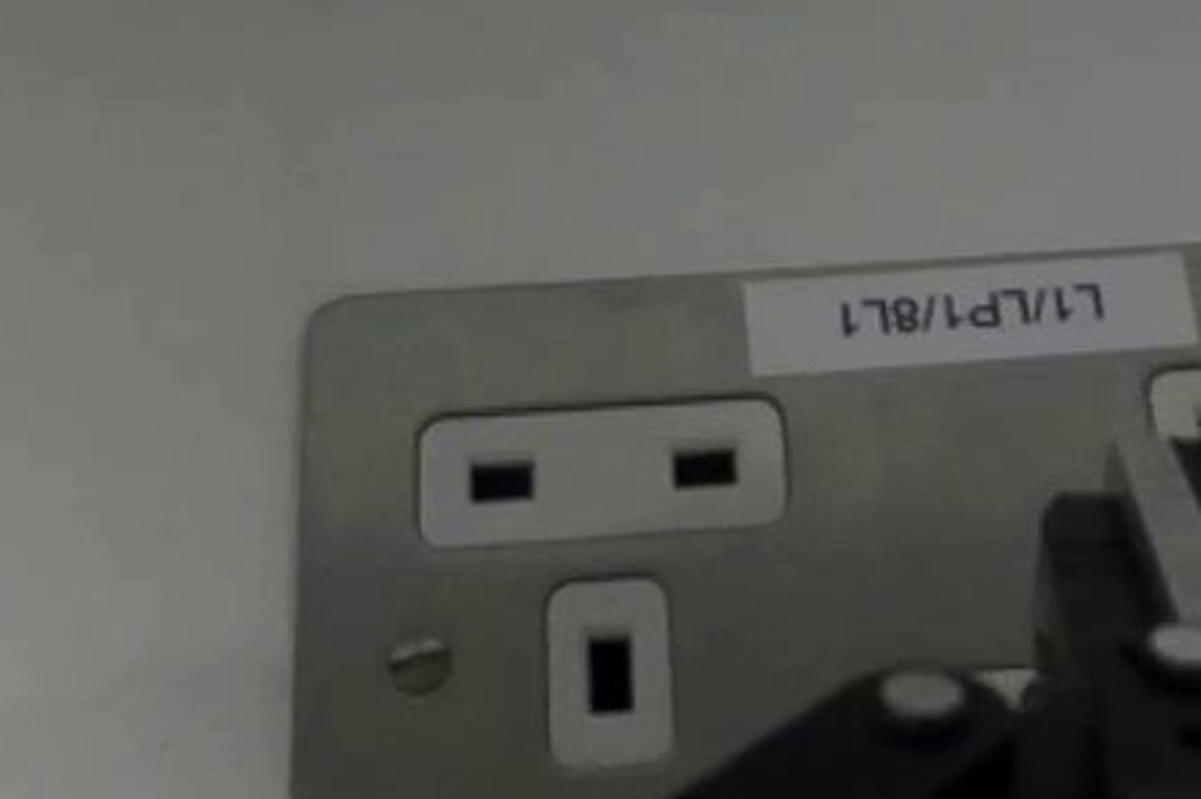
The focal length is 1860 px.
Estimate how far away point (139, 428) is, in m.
0.206
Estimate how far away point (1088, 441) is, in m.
0.207
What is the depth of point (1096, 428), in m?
0.208
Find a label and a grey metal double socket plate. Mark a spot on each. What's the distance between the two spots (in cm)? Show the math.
Label: at (1017, 308), depth ≈ 21.3 cm
Grey metal double socket plate: at (884, 580), depth ≈ 20.0 cm
Gap across the image ≈ 3.3 cm
Depth gap = 21.3 - 20.0 = 1.3 cm
Straight-line distance = √(gap across the image² + depth gap²) = √(3.3² + 1.3²) = 3.5 cm
